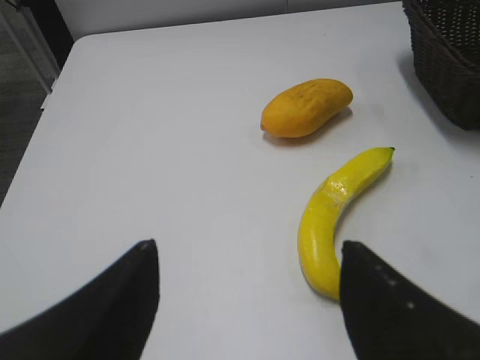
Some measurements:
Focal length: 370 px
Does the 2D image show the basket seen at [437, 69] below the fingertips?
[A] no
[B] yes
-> A
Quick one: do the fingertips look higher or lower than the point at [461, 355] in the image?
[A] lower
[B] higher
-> B
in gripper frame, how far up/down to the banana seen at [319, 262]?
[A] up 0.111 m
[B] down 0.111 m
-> B
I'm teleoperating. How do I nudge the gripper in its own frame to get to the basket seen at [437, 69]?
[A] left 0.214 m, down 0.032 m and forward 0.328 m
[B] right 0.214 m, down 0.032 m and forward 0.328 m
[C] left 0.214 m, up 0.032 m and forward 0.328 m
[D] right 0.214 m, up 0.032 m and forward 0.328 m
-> D
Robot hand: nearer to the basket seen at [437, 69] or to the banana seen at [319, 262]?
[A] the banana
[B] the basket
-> A
